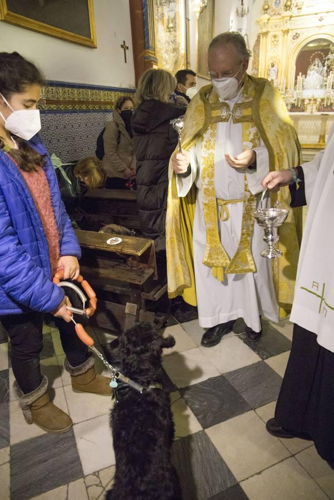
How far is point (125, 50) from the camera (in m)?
5.10
